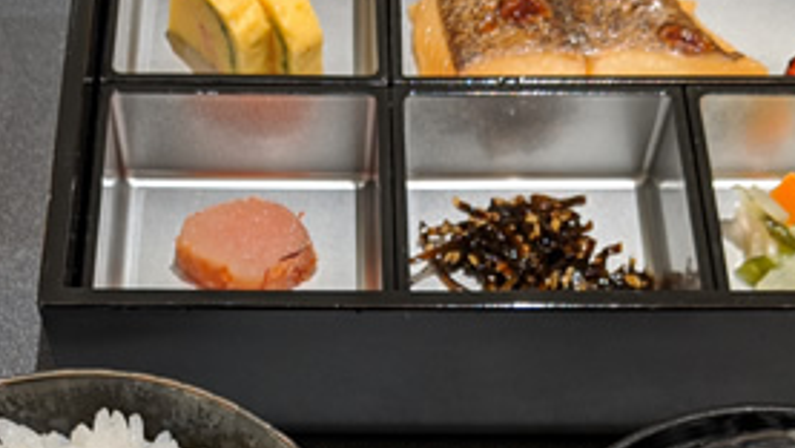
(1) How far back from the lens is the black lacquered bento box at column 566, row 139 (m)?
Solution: 0.403
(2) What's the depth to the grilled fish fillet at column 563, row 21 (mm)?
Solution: 415
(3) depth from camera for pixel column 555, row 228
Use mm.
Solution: 397
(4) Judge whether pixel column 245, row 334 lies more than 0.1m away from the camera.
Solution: yes
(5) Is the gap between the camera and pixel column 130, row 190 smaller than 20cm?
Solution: no
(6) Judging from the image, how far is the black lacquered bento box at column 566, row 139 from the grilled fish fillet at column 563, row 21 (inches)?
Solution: 1.3
